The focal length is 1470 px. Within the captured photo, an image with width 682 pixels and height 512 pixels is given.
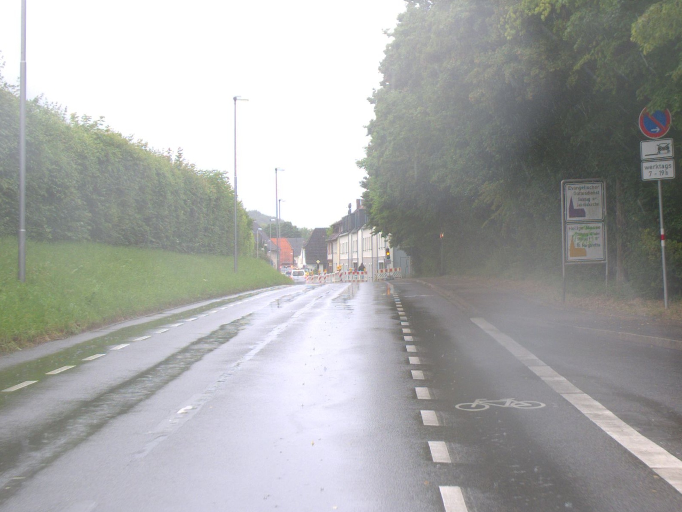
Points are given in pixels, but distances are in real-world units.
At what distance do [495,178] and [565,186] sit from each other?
10252 millimetres

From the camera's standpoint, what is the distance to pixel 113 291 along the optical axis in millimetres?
28027

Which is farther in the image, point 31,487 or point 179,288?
point 179,288

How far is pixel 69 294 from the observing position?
25.3m

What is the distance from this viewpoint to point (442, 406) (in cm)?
1305

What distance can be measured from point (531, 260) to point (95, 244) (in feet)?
48.2

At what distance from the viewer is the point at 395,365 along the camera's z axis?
17232 millimetres

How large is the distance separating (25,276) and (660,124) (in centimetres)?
1122

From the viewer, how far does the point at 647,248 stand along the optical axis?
2729 cm

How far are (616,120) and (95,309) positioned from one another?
977 centimetres

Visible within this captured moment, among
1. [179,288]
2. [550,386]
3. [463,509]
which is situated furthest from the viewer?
[179,288]

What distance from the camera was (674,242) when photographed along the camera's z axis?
973 inches

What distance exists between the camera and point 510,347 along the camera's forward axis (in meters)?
19.8

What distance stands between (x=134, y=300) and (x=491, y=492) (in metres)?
21.2

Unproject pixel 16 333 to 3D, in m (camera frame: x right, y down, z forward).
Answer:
(-4.45, 1.05, 20.20)

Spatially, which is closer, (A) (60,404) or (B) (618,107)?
(A) (60,404)

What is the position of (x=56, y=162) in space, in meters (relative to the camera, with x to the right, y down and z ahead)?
(-6.72, -2.21, 34.89)

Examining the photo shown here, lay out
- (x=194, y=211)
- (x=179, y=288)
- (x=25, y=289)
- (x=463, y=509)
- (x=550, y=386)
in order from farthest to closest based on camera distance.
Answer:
(x=194, y=211), (x=179, y=288), (x=25, y=289), (x=550, y=386), (x=463, y=509)

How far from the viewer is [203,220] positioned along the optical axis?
66.5 metres

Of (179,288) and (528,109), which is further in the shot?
(179,288)

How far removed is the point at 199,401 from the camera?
13426 mm

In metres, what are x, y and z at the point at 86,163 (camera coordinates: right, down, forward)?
(-6.59, -2.39, 38.25)

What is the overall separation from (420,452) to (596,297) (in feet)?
67.1
